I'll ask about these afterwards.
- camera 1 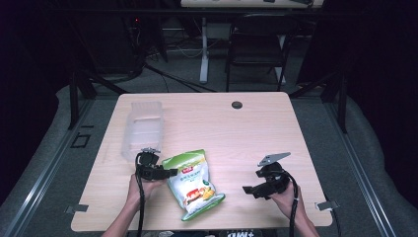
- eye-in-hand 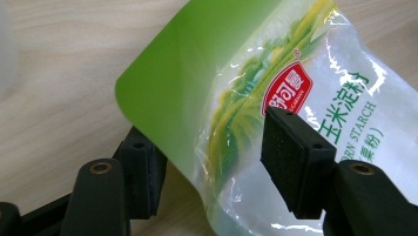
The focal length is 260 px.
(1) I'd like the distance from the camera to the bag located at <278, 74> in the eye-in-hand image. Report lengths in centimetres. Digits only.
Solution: 13.6
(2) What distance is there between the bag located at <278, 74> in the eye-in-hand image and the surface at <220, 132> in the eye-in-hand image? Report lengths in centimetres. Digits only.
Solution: 4.8
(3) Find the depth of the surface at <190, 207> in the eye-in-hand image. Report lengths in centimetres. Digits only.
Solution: 12.0
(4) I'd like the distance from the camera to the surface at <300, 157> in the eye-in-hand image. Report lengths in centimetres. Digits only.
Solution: 7.8
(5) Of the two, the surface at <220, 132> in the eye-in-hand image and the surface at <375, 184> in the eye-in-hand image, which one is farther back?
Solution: surface at <220, 132> in the eye-in-hand image
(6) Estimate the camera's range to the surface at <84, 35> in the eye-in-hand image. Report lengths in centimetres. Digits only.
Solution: 12.5
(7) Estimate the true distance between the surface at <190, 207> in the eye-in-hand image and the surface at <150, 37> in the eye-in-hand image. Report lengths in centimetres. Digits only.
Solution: 9.2
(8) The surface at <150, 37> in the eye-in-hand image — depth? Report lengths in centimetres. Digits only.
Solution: 14.0
